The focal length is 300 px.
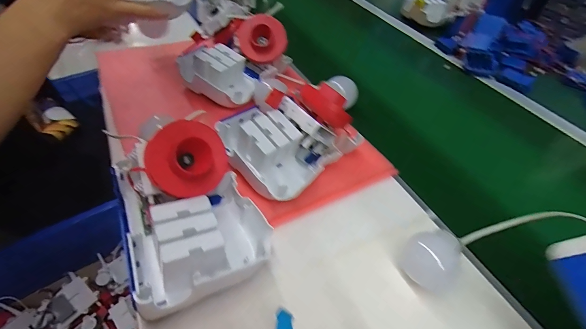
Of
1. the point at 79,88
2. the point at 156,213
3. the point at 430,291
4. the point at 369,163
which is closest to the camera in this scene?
the point at 156,213

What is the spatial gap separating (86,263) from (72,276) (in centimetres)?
4.8

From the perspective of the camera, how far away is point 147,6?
32.2 cm

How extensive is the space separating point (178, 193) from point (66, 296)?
43.0 cm

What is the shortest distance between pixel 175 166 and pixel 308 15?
4.287 feet

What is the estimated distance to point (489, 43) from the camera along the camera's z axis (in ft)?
2.508

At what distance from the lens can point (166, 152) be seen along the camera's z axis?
316 mm

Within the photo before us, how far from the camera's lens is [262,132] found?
1.321 ft

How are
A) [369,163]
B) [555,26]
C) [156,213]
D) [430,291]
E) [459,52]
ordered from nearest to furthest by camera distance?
1. [156,213]
2. [430,291]
3. [369,163]
4. [459,52]
5. [555,26]

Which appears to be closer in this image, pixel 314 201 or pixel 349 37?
pixel 314 201

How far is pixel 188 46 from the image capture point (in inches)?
25.09

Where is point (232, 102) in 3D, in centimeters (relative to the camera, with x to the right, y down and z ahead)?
(-10.4, -10.7, 51.1)

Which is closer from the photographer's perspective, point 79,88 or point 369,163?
point 369,163

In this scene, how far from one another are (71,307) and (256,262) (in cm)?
47.6

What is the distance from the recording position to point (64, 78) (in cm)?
85.3

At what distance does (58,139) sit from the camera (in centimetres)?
55.9

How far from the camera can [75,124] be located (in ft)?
1.982

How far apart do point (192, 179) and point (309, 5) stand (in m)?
1.293

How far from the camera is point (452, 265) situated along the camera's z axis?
0.349m

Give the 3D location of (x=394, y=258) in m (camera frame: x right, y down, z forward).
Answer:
(0.123, 0.114, 0.369)

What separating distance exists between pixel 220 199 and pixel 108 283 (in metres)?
0.364

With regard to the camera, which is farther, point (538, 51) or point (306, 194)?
point (538, 51)

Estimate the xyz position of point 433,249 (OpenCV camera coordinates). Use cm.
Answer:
(16.7, 10.1, 36.2)
